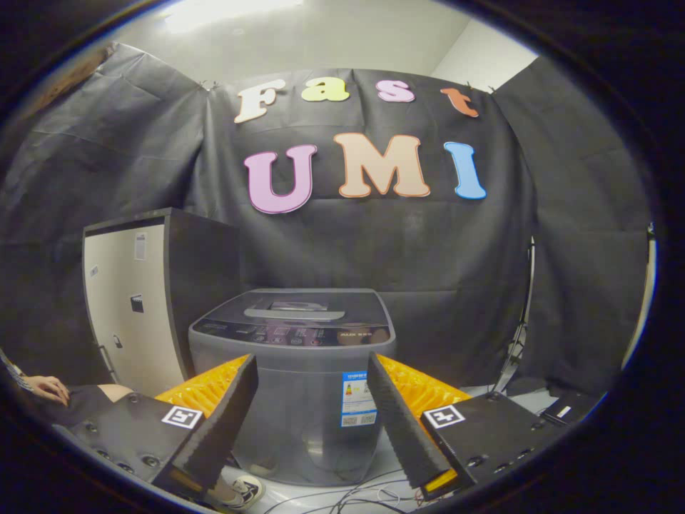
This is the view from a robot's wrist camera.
Prompt: what's the real distance the tall cabinet at <133, 307> to the small grey top-loading washing machine at <296, 385>
I need it in millimeters.
Response: approx. 362 millimetres

Prompt: From where this photo was taken, how far away is point <352, 413>, in millimeters?
Response: approx. 315 millimetres

Prompt: Which one is closer up, the small grey top-loading washing machine at <296, 385> or point <253, 215>?
Response: the small grey top-loading washing machine at <296, 385>

Prompt: How far off is point <402, 343> from whoever took this picture, in millimeters?
Response: approx. 811 millimetres

Prompt: Say how much deeper point <471, 353> sits than point <284, 337>. I need it in millimeters.
Response: approx. 474 millimetres

